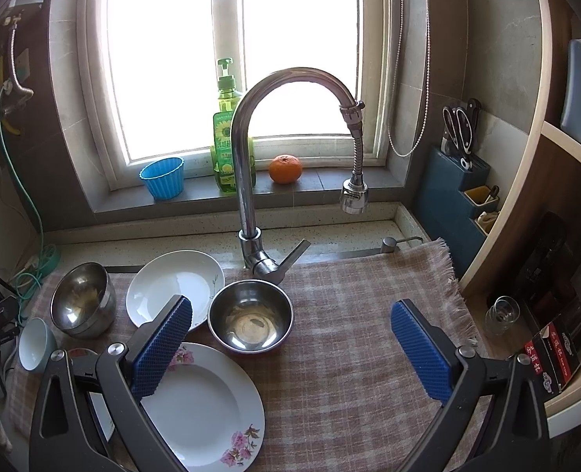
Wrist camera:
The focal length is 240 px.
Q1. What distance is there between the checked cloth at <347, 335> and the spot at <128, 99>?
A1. Approximately 71.1 centimeters

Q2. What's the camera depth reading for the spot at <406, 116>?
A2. Approximately 45.4 centimeters

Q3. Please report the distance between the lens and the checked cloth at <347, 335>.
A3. Approximately 32.4 centimeters

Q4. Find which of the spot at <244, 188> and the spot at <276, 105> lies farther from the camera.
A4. The spot at <276, 105>

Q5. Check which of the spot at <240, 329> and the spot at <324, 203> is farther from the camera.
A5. The spot at <324, 203>

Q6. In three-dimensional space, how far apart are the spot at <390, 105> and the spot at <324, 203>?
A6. Approximately 30.2 centimeters

